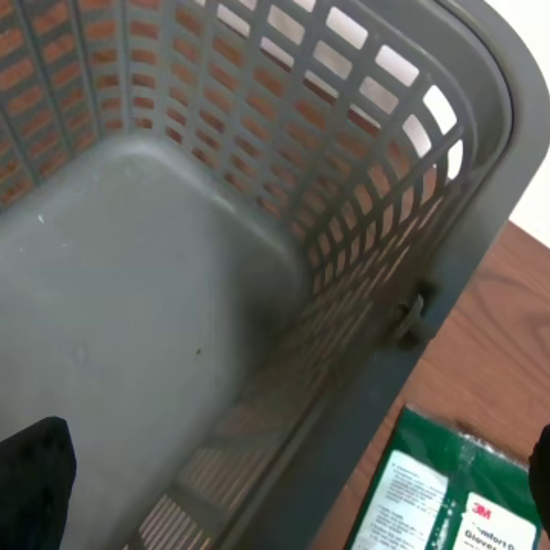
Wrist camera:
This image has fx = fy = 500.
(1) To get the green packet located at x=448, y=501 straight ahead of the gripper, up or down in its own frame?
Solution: Down.
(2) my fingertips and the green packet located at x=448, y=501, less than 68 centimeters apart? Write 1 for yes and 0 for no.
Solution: 1
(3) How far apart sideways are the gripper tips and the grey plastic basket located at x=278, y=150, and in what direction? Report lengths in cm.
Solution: Left: 2.0 centimeters.
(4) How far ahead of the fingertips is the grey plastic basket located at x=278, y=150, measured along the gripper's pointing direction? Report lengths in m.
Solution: 0.312 meters.
